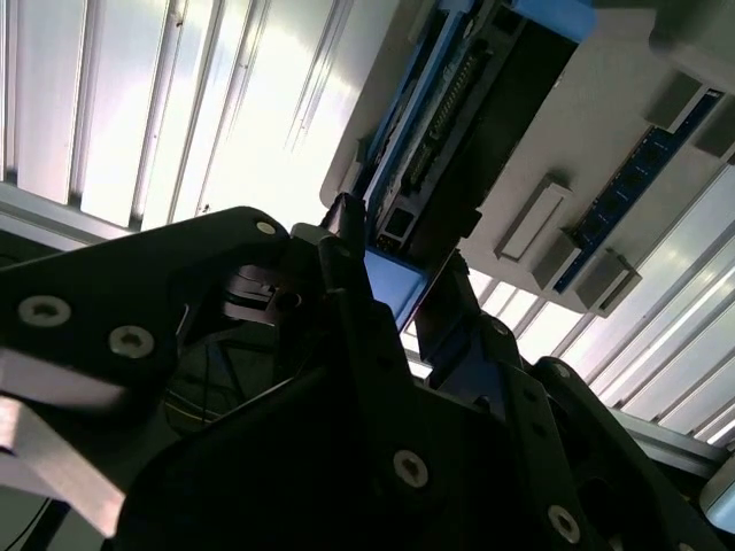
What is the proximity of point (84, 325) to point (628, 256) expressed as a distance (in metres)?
0.31

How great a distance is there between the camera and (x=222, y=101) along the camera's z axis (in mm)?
261

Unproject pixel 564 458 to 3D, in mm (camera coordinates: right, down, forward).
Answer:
(36, 34, 82)

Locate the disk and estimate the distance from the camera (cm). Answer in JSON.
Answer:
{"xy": [459, 103], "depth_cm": 11.3}

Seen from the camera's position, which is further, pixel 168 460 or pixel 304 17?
pixel 304 17

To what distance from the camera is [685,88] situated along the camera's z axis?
0.23 m

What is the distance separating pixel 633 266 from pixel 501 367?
0.25 metres

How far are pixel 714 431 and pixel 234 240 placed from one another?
46.1 cm

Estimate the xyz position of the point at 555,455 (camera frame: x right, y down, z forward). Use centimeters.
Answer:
(3.4, 3.3, 8.2)

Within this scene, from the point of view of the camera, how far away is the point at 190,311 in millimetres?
92

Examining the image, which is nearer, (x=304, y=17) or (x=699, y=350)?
(x=304, y=17)

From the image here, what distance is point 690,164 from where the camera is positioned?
26.2 centimetres

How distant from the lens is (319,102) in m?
0.26

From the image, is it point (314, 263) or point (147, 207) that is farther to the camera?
point (147, 207)

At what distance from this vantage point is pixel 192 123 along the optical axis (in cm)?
26.8

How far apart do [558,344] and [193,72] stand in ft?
1.02

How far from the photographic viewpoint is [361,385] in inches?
2.97

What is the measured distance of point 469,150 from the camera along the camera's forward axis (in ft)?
0.38
